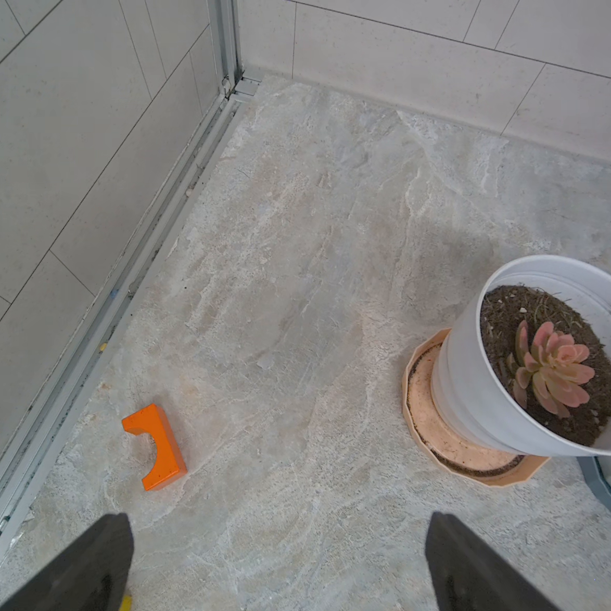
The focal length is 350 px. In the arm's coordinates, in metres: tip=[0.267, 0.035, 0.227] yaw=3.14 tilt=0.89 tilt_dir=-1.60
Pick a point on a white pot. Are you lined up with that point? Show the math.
White pot: at (476, 406)
Spot straight below the gripper: (272, 504)
Error right in the picture ~ 0.140 m
Error up in the picture ~ 0.058 m
Picture right, in the arm's axes = (cos(yaw), sin(yaw)) = (cos(3.14), sin(3.14)) = (-1.000, 0.002)
Picture up, in the arm's axes = (-sin(yaw), cos(yaw)) = (-0.002, -1.000)
Move = error right * picture right + error up * picture up = 0.140 * (-1.000, 0.002) + 0.058 * (-0.002, -1.000) = (-0.140, -0.058) m
Target = tip + move = (0.267, 0.035) + (-0.140, -0.058) = (0.127, -0.023) m
Length of the move = sqrt((-0.140)**2 + (-0.058)**2) = 0.152 m
Lined up (within 0.02 m)? 0.152 >= 0.02, so no
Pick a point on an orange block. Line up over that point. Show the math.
Orange block: at (147, 421)
Spot straight below the gripper: (272, 504)
Error right in the picture ~ -0.105 m
Error up in the picture ~ 0.060 m
Picture right, in the arm's axes = (cos(yaw), sin(yaw)) = (cos(3.14), sin(3.14)) = (-1.000, 0.002)
Picture up, in the arm's axes = (-sin(yaw), cos(yaw)) = (-0.002, -1.000)
Move = error right * picture right + error up * picture up = -0.105 * (-1.000, 0.002) + 0.060 * (-0.002, -1.000) = (0.105, -0.060) m
Target = tip + move = (0.267, 0.035) + (0.105, -0.060) = (0.372, -0.025) m
Length of the move = sqrt(0.105**2 + (-0.060)**2) = 0.121 m
Lined up before the move (within 0.02 m)? 0.121 >= 0.02, so no
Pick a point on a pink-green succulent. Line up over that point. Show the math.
Pink-green succulent: at (546, 367)
Spot straight below the gripper: (272, 504)
Error right in the picture ~ 0.191 m
Error up in the picture ~ 0.082 m
Picture right, in the arm's axes = (cos(yaw), sin(yaw)) = (cos(3.14), sin(3.14)) = (-1.000, 0.002)
Picture up, in the arm's axes = (-sin(yaw), cos(yaw)) = (-0.002, -1.000)
Move = error right * picture right + error up * picture up = 0.191 * (-1.000, 0.002) + 0.082 * (-0.002, -1.000) = (-0.191, -0.082) m
Target = tip + move = (0.267, 0.035) + (-0.191, -0.082) = (0.076, -0.047) m
Length of the move = sqrt((-0.191)**2 + (-0.082)**2) = 0.208 m
Lined up before the move (within 0.02 m)? 0.208 >= 0.02, so no
